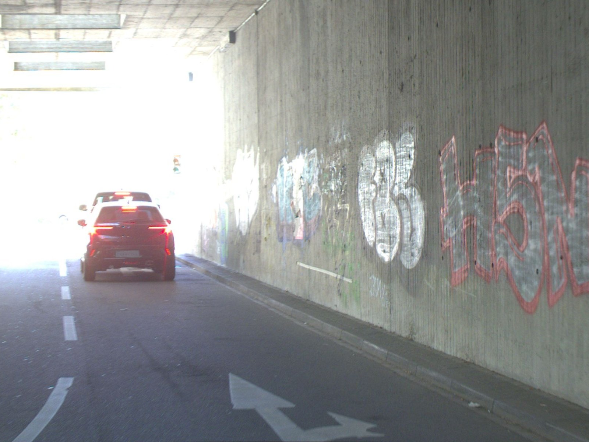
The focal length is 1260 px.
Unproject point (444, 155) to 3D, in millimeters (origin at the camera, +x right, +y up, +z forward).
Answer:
(1450, 630, 12194)

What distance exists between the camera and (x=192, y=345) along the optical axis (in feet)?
46.2

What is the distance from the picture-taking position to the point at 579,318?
901 centimetres

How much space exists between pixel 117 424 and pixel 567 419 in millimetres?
3216

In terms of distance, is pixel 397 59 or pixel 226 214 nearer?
pixel 397 59

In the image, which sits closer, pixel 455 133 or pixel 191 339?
pixel 455 133

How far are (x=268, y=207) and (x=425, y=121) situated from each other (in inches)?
399

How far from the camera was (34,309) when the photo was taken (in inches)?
737

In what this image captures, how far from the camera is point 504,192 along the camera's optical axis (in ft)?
34.6

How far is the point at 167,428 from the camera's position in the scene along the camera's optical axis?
9.08 m

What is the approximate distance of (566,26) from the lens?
923 centimetres

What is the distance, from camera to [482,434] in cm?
887

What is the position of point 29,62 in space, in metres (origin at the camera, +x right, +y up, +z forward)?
(-6.19, 3.67, 29.35)

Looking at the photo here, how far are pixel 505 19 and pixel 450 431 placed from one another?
3557mm

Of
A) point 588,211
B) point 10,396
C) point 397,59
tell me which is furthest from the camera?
point 397,59

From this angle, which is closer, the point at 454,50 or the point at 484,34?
the point at 484,34

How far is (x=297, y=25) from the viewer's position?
1995 centimetres

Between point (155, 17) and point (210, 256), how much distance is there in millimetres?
10431

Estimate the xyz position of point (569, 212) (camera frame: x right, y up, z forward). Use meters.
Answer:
(2.00, 0.06, 9.21)

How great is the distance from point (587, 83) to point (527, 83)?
1.10 metres

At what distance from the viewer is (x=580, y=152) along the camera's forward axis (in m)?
9.00

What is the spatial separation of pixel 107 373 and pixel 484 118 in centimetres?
420

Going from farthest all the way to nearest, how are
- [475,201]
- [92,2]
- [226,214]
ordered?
[226,214] > [92,2] > [475,201]
